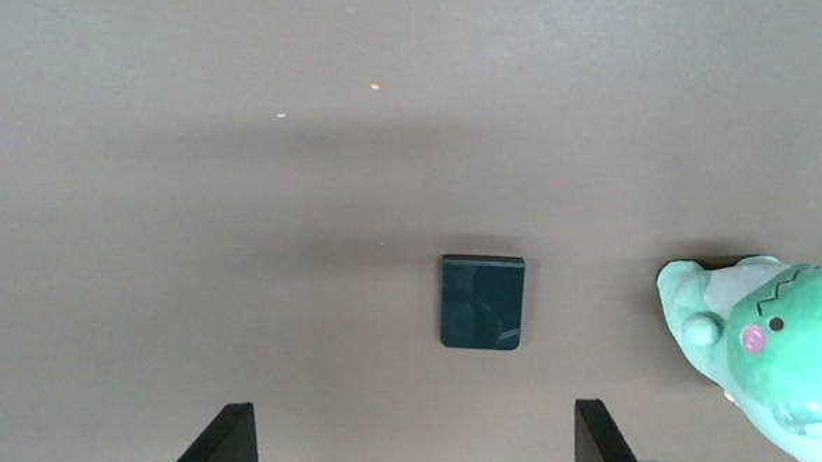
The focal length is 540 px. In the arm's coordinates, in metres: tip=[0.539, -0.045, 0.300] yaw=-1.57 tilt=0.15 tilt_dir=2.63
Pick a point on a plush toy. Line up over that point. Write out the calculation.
Plush toy: at (794, 340)
Where the gripper would land: (460, 197)
Gap right in the picture ~ 0.198 m
Gap up in the picture ~ -0.049 m
Picture right, in the arm's axes = (cos(yaw), sin(yaw)) = (cos(-1.57), sin(-1.57)) = (0.001, -1.000)
Picture up, in the arm's axes = (-sin(yaw), cos(yaw)) = (1.000, 0.001)
Move = gap right * picture right + gap up * picture up = 0.198 * (0.001, -1.000) + (-0.049) * (1.000, 0.001) = (-0.049, -0.198) m
Target = tip + move = (0.539, -0.045) + (-0.049, -0.198) = (0.490, -0.243) m
Distance to move = sqrt((-0.049)**2 + (-0.198)**2) = 0.204 m
Already lined up (within 0.02 m)? 0.204 >= 0.02, so no
